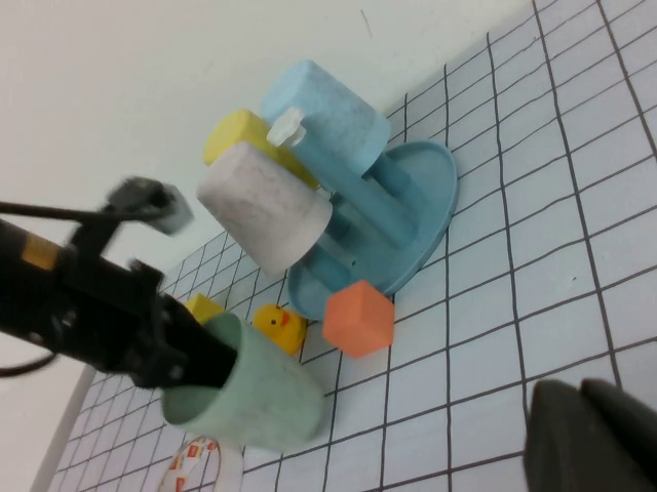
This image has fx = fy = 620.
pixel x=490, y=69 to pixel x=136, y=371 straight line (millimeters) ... 379
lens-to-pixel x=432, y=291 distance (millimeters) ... 421
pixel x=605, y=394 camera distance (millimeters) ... 105
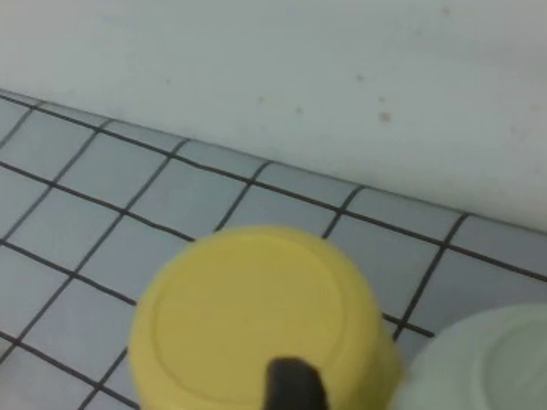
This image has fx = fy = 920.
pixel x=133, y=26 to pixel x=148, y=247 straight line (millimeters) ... 98
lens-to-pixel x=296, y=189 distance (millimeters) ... 411
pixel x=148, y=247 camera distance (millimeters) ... 407
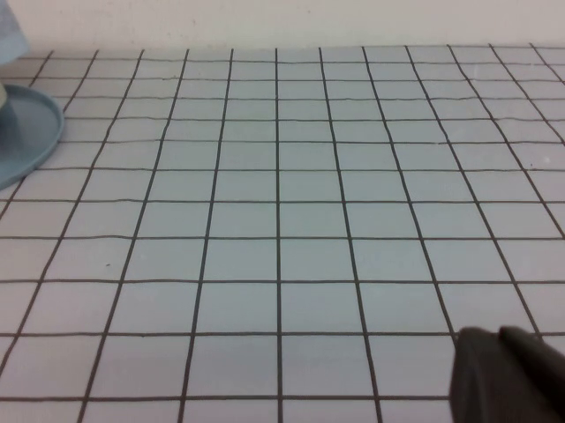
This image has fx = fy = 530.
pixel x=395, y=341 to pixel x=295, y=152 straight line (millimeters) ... 188
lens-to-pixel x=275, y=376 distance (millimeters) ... 279
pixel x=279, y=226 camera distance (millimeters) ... 365
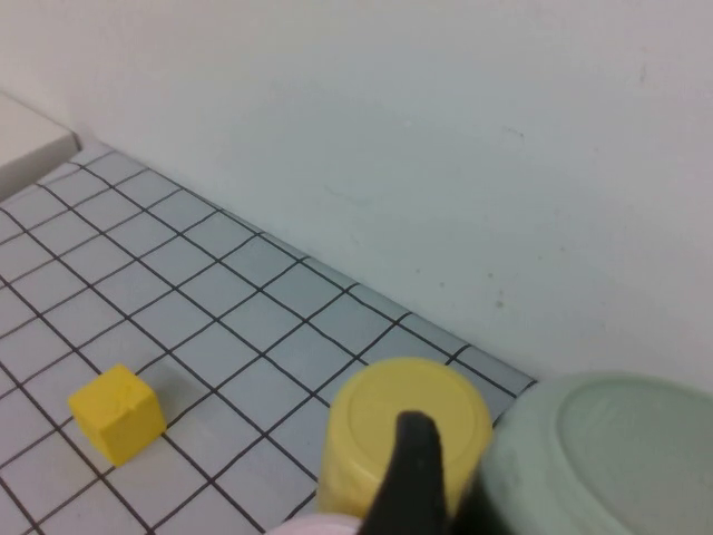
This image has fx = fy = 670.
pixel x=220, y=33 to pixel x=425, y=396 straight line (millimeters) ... 279
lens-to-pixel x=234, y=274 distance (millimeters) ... 486
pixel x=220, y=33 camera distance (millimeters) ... 415
